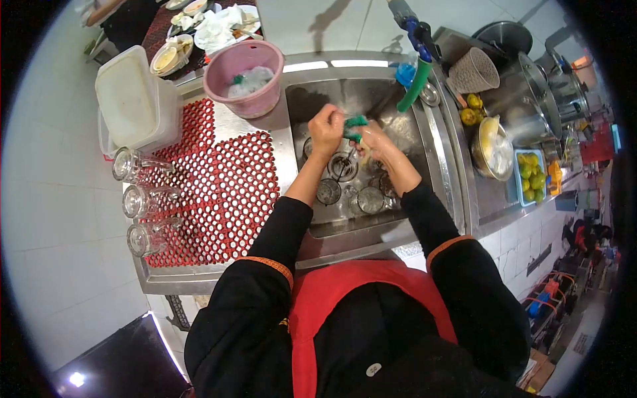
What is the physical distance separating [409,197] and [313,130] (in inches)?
8.97

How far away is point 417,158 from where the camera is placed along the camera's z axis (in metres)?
0.552

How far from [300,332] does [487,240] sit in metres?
1.956

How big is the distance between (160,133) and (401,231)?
62.3 centimetres

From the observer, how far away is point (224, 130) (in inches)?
18.18

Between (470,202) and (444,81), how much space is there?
370mm

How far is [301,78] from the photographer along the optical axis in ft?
1.559

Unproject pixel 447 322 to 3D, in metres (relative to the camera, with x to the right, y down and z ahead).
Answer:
(0.146, 0.135, 0.158)

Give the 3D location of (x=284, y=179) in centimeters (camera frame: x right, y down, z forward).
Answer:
(-7.0, -4.8, 46.8)

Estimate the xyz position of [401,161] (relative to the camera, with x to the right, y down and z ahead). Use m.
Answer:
(0.165, -0.073, 0.361)

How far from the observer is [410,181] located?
35.3 centimetres

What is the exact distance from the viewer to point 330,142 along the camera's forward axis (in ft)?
1.263

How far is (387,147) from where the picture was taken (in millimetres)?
369

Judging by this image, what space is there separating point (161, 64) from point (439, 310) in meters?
0.894

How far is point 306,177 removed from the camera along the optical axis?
384mm

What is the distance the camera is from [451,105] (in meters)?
0.458

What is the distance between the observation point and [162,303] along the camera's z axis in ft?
4.063

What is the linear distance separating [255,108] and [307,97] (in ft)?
0.843
